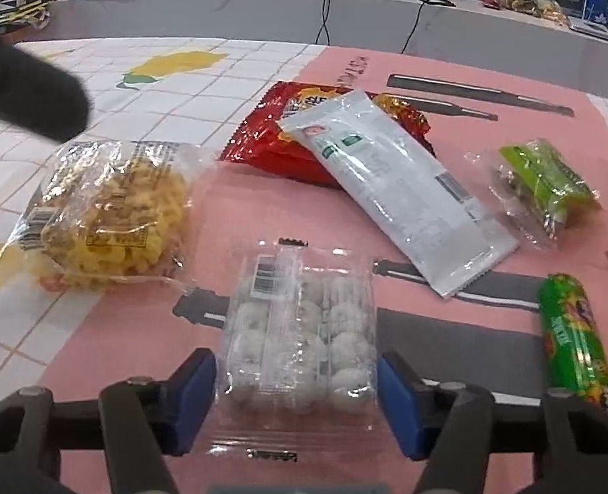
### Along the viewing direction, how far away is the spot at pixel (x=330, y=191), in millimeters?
around 273 mm

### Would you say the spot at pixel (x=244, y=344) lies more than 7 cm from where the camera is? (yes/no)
yes

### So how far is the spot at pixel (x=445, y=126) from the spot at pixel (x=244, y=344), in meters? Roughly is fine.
around 0.27 m

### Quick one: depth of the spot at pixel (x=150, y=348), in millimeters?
around 185 mm

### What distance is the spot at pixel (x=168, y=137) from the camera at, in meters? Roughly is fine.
around 0.33 m

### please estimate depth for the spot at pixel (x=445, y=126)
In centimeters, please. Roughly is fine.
around 35 cm

